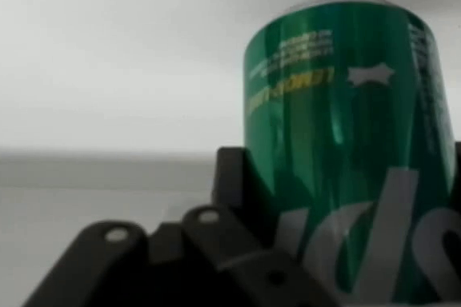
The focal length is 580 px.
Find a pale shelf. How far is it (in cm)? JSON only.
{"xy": [0, 32], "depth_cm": 29.3}
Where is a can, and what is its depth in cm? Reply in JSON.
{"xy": [348, 112], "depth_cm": 13.9}
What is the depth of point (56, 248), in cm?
47.0
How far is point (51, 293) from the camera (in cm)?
9.8
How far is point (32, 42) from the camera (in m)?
0.300
